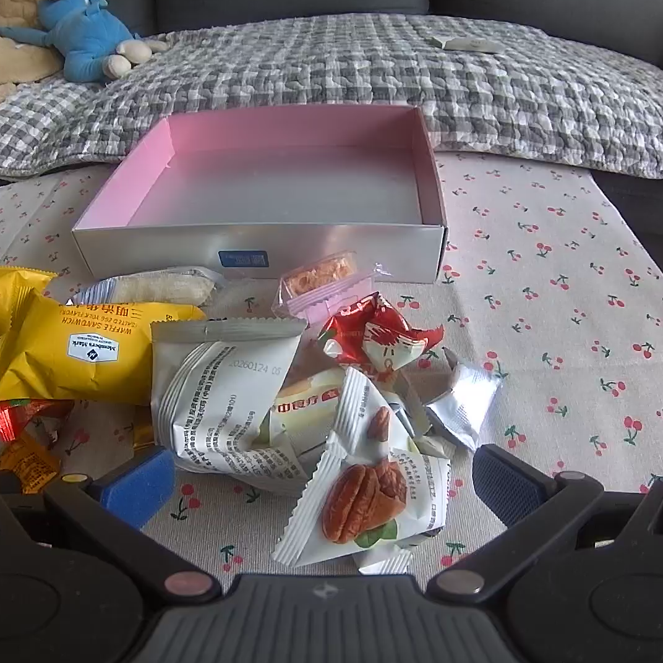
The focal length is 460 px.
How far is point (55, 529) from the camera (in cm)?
7.5
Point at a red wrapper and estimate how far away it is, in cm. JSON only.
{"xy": [371, 336], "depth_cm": 20.4}
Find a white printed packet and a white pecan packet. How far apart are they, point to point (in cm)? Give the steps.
White printed packet: at (222, 398), depth ≈ 16.3 cm
White pecan packet: at (371, 497), depth ≈ 14.7 cm
Difference in the image plane ≈ 6.1 cm
Depth difference = 16.3 − 14.7 = 1.6 cm
Distance = √(difference in the image plane² + depth difference²) = √(6.1² + 1.6²) = 6.3 cm
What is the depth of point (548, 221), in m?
0.34
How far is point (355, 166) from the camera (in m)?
0.39
